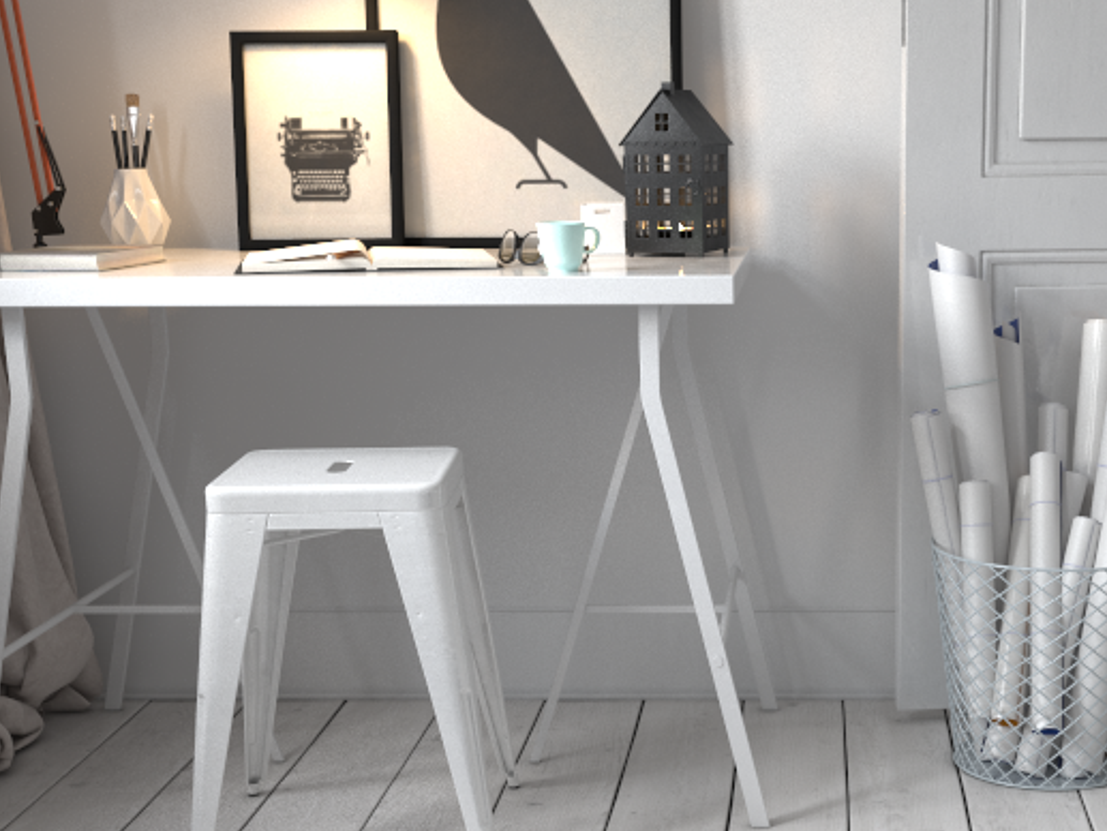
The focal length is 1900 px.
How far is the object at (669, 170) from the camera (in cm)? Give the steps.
Edge pixels: (672, 84), (672, 255)
Physical span ≈ 25.5 cm
Span in the image = 255 - 84 = 171 px
Depth = focal length * physical span / span in the image = 1900 * 25.5 / 171 = 283.3 cm
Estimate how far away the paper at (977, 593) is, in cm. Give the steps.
Edge pixels: (975, 479), (983, 738)
Physical span ≈ 39.5 cm
Span in the image = sqrt((983 - 975)^2 + (738 - 479)^2) = 259 px
Depth = focal length * physical span / span in the image = 1900 * 39.5 / 259 = 289.8 cm
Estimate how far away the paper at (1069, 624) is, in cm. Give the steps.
Edge pixels: (1075, 517), (1026, 775)
Physical span ≈ 40.4 cm
Span in the image = sqrt((1075 - 1026)^2 + (775 - 517)^2) = 263 px
Depth = focal length * physical span / span in the image = 1900 * 40.4 / 263 = 291.9 cm
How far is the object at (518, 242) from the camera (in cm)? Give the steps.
Edge pixels: (499, 243), (596, 246)
Physical span ≈ 13.8 cm
Span in the image = sqrt((596 - 499)^2 + (246 - 243)^2) = 97 px
Depth = focal length * physical span / span in the image = 1900 * 13.8 / 97 = 270.3 cm
